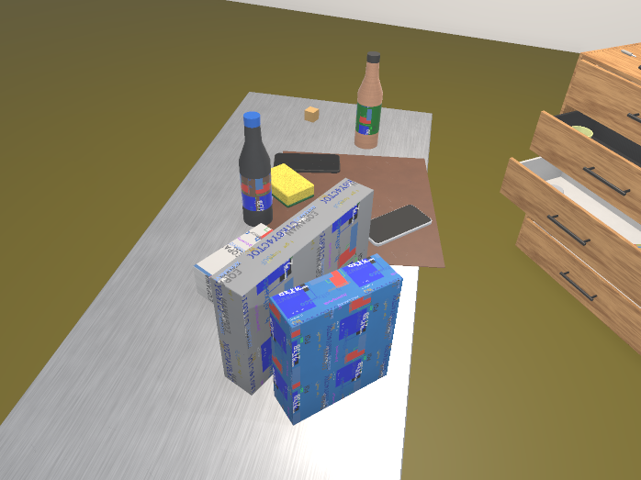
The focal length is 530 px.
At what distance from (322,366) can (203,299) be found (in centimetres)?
31.1

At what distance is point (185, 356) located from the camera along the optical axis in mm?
819

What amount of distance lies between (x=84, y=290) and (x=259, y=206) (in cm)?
115.8

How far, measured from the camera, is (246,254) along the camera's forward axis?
0.694 m

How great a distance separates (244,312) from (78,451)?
0.960 feet

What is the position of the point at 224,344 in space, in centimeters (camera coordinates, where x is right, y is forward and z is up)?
(-13.3, 73.5, -14.5)

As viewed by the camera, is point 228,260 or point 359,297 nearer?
point 359,297

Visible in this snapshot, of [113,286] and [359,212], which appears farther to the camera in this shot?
[113,286]

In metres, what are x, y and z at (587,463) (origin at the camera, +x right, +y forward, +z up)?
(0.738, 1.441, -0.617)

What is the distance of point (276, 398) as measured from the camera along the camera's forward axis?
2.494 ft

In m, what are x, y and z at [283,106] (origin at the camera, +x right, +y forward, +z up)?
(-0.105, 1.491, 0.376)

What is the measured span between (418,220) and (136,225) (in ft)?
4.839

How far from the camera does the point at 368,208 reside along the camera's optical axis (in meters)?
0.831

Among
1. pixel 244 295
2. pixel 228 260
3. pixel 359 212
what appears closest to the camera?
pixel 244 295

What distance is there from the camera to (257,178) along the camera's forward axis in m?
0.993

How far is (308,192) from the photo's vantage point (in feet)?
3.714

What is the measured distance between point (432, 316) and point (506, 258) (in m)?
0.473

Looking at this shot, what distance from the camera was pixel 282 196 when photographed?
3.661 feet

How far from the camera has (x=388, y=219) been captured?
1083mm

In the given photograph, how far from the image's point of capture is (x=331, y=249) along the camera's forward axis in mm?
781

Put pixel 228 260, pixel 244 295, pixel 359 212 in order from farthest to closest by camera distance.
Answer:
pixel 228 260 > pixel 359 212 > pixel 244 295

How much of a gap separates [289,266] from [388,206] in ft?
1.581
